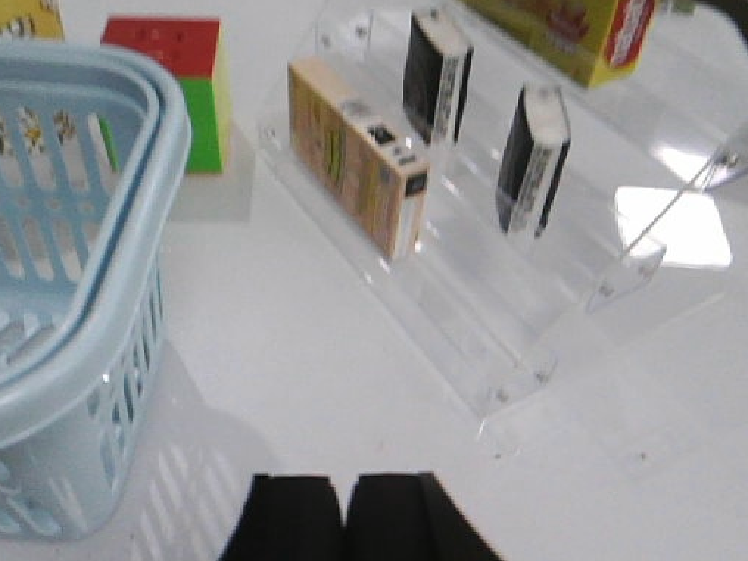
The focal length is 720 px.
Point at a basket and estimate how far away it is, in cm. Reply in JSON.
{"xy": [27, 162], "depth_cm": 40.3}
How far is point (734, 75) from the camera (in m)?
0.699
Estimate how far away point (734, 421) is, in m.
0.459
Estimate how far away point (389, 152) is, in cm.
47.6
